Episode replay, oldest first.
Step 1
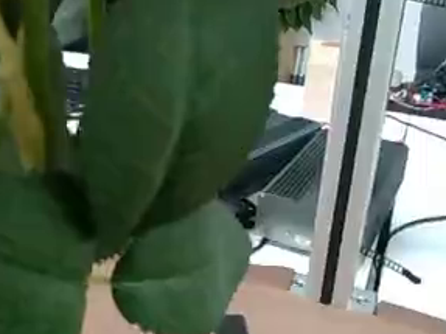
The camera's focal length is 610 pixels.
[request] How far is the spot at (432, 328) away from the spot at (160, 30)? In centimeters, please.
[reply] 53.2 cm.
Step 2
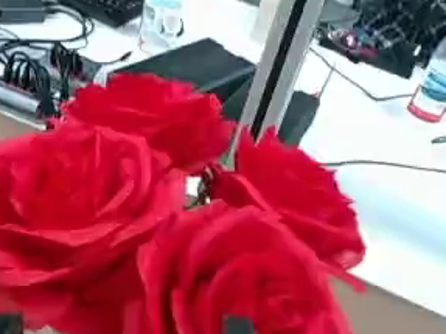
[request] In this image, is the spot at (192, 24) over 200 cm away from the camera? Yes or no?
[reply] No.
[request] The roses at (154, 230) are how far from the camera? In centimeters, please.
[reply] 20.7 cm.
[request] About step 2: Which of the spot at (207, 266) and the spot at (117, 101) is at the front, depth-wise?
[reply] The spot at (207, 266).
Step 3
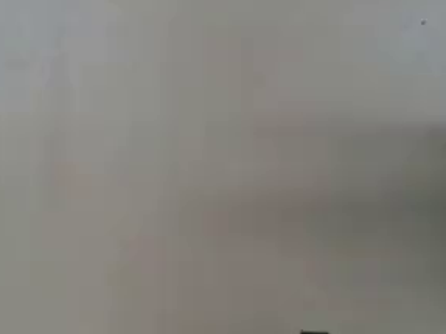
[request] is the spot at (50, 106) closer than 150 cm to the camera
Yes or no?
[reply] Yes.
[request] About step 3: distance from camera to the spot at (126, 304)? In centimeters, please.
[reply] 65.8 cm.
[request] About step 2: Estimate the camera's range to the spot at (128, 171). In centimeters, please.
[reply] 22.0 cm.
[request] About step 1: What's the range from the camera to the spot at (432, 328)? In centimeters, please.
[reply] 54.9 cm.
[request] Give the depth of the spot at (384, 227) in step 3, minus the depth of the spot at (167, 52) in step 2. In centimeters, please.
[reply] -33.2 cm.
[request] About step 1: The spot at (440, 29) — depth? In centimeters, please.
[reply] 184.8 cm.
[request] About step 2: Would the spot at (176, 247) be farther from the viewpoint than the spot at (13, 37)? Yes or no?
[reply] No.
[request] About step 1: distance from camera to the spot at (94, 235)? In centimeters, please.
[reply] 8.9 cm.
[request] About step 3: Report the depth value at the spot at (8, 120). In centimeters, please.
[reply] 61.5 cm.
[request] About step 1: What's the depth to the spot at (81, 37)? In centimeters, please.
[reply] 9.8 cm.
